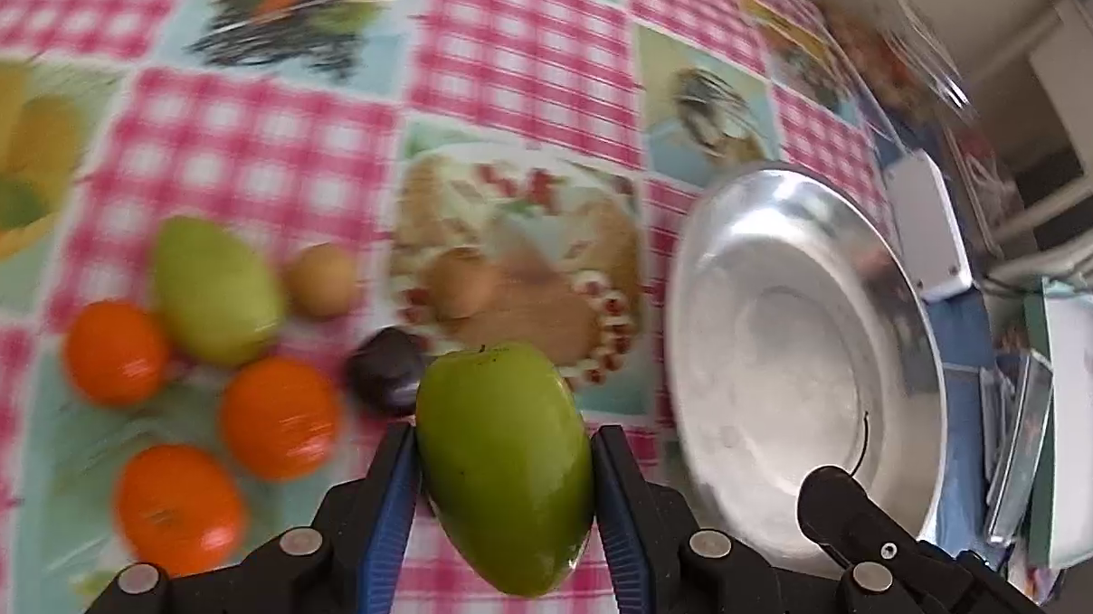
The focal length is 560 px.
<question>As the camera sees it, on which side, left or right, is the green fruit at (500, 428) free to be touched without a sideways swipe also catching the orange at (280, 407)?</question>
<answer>right</answer>
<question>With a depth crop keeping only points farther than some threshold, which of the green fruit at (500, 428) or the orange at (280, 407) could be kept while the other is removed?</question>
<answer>the orange</answer>
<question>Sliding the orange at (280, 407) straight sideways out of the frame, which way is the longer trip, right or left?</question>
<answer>right</answer>
